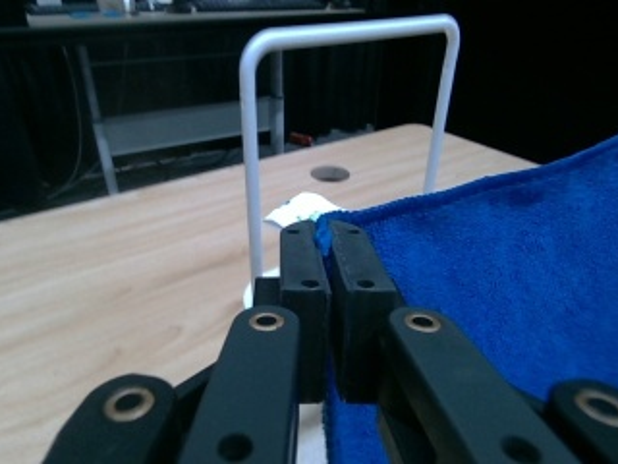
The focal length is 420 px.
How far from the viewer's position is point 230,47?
75.99 inches

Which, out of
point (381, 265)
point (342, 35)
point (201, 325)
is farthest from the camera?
point (201, 325)

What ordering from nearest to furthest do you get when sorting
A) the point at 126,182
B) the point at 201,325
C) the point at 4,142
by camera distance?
the point at 201,325, the point at 4,142, the point at 126,182

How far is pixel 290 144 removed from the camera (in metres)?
2.400

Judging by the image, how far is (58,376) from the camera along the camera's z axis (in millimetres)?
255

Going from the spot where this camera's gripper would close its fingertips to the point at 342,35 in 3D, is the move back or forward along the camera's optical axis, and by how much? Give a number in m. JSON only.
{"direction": "forward", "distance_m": 0.118}

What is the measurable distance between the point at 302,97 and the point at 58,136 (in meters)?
1.265

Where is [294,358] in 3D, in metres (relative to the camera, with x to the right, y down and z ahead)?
(-0.002, 0.019, 0.062)

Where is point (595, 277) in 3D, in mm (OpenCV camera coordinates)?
(118, 19, 181)

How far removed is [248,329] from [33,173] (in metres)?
1.568

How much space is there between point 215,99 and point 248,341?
214.5 cm

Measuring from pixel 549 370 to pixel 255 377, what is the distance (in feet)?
0.447

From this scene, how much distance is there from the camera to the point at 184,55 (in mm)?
1833

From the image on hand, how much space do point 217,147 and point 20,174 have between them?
101.0 centimetres

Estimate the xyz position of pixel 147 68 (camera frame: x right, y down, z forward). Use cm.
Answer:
(-71.5, -72.3, 180.4)

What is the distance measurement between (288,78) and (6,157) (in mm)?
1420

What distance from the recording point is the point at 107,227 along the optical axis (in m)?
0.404

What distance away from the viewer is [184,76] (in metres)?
1.913

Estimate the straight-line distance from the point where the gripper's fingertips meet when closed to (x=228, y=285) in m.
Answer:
0.237

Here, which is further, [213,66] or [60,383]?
[213,66]

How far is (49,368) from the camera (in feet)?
0.852

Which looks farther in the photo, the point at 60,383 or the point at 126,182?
the point at 126,182

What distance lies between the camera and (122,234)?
0.394 meters

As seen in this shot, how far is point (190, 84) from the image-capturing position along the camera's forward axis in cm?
194.3

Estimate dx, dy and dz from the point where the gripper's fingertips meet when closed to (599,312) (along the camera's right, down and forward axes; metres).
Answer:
(0.115, 0.025, 0.062)

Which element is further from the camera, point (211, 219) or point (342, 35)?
point (211, 219)

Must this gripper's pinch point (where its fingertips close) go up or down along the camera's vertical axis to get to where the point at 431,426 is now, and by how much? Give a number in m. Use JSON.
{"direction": "down", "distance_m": 0.018}
